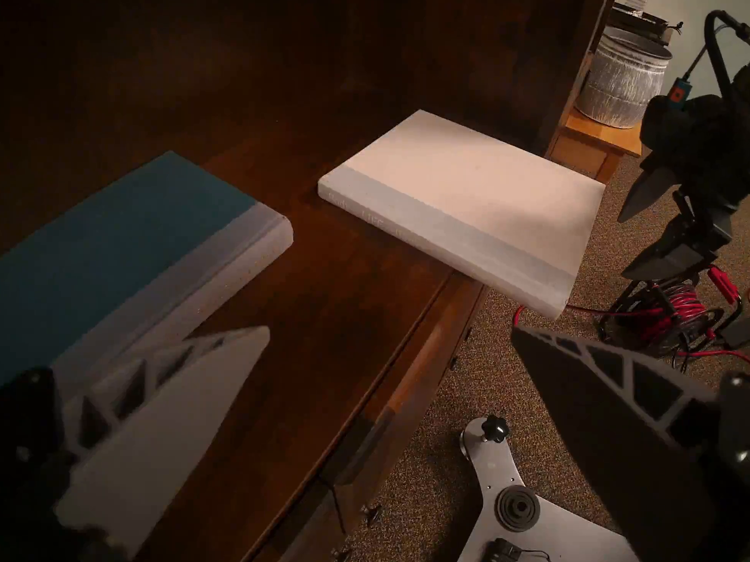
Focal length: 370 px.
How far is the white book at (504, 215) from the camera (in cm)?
35.9
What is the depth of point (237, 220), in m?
0.29
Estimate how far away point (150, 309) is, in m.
0.23
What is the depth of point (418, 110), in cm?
46.6
